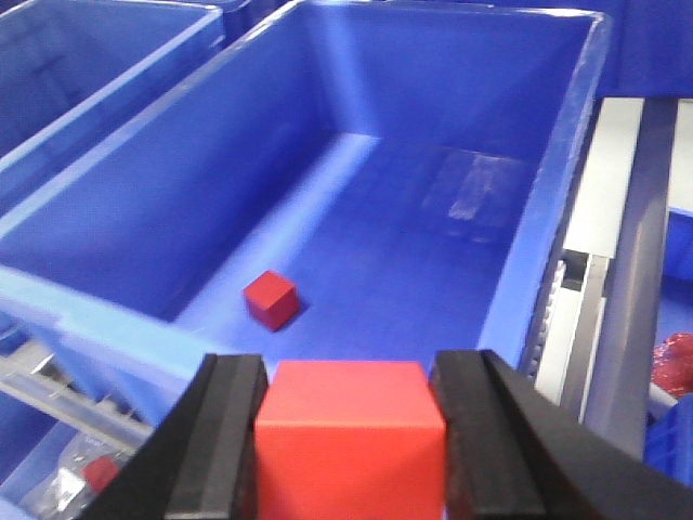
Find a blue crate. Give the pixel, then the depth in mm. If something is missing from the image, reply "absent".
(162,195), 492 mm
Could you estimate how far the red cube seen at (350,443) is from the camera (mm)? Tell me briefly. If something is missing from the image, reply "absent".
About 95 mm from the camera.
